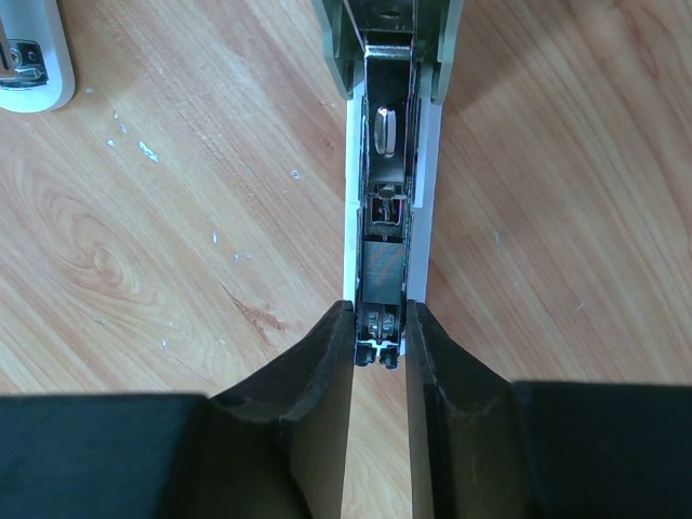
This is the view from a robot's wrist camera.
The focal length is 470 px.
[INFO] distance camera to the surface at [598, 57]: 13.8 cm.
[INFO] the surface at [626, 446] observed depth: 3.0 cm.
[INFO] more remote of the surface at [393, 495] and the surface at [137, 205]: The surface at [393, 495].
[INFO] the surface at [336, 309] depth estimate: 13.3 cm.
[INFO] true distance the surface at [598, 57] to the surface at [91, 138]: 17.4 cm.
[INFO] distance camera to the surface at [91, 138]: 17.1 cm.
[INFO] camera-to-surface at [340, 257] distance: 17.3 cm.
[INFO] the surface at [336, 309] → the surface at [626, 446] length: 10.5 cm.
